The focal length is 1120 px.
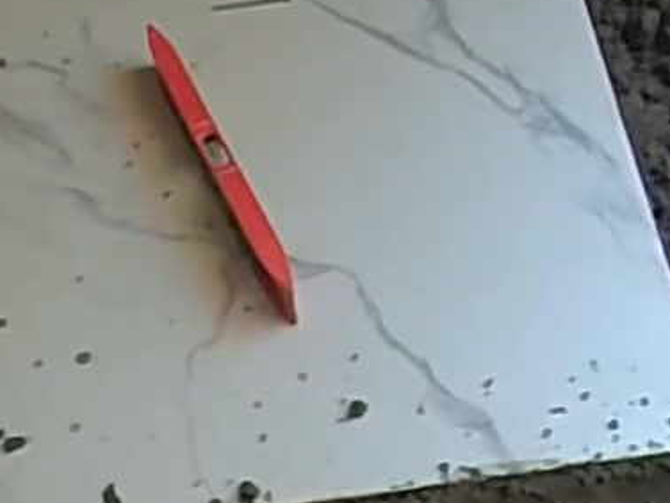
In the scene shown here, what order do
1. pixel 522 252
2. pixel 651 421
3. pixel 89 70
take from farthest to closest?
1. pixel 89 70
2. pixel 522 252
3. pixel 651 421

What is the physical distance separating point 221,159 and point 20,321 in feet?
0.496

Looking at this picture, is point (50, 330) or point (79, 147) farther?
point (79, 147)

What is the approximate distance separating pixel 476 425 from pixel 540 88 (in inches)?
9.97

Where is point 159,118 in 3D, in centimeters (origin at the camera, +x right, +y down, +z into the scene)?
(-11.5, -8.7, 74.1)

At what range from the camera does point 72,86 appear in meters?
0.767

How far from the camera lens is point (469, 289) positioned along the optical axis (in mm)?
658

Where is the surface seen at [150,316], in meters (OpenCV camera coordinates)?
(-0.108, 0.038, 0.661)

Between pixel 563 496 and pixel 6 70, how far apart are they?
0.468 m

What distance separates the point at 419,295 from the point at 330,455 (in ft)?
0.368

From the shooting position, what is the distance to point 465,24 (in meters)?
0.773

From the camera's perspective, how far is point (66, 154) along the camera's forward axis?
733mm

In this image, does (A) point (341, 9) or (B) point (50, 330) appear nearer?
(B) point (50, 330)

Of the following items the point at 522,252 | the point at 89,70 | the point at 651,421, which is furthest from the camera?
the point at 89,70

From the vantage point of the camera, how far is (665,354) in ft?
2.053

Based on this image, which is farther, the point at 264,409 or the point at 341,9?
the point at 341,9

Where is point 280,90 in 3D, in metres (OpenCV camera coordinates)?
(-0.036, -0.108, 0.751)

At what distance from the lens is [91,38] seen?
0.789 metres

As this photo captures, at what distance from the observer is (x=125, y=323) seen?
66.1cm

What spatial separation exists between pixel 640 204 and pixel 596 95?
9.3 centimetres

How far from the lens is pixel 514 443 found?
1.971 ft

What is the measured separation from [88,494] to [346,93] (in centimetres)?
31.1

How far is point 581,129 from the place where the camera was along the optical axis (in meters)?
0.722
